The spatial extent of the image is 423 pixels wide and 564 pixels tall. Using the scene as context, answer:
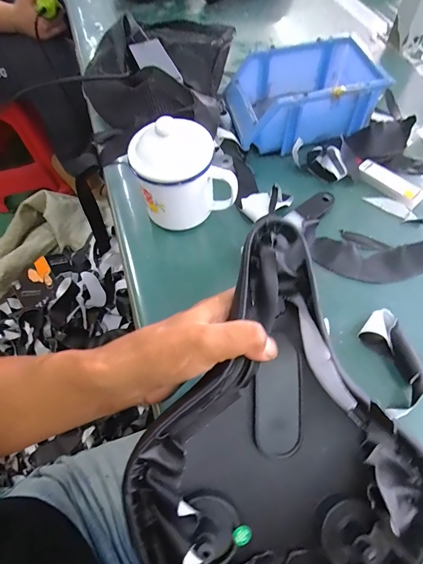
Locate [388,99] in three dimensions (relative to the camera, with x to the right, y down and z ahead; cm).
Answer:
(26.1, -26.9, 51.1)

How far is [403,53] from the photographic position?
1.869ft

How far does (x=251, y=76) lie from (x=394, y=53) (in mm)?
287

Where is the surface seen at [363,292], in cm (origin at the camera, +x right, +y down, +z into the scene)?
(15.4, 1.1, 35.1)

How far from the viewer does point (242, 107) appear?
0.445 m

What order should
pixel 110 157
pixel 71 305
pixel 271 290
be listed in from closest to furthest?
pixel 271 290
pixel 110 157
pixel 71 305

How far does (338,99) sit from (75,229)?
0.656 meters

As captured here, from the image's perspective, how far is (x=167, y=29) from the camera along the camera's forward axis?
0.616m

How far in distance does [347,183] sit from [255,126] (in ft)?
0.436

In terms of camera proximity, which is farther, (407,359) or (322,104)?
(322,104)

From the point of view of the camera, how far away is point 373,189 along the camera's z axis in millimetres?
421

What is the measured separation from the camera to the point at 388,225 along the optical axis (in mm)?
396

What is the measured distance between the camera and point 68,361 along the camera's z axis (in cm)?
23.1

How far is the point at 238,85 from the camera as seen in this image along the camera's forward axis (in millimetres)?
474

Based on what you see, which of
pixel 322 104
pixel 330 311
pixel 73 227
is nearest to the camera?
pixel 330 311

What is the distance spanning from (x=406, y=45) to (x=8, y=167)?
57.21 inches

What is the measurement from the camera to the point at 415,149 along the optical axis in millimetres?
449

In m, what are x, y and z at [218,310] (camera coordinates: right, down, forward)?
(0.005, 0.019, 0.238)

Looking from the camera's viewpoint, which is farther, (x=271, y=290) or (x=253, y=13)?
(x=253, y=13)

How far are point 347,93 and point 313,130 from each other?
5.4 centimetres

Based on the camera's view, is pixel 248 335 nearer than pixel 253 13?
Yes

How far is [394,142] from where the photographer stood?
44.3cm

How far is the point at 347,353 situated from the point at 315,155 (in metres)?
0.261
